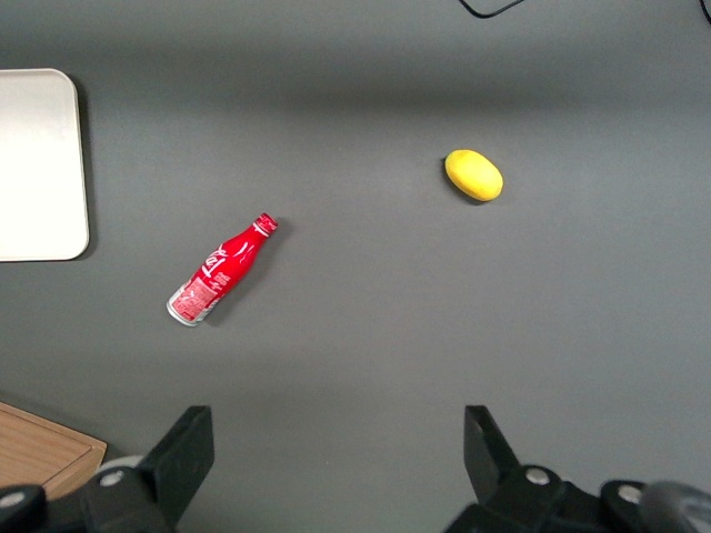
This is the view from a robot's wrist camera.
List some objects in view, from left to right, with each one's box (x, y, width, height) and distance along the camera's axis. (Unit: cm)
1. red bottle: [167, 213, 111, 113], 54.3 cm
2. yellow lemon: [444, 149, 59, 52], 53.7 cm

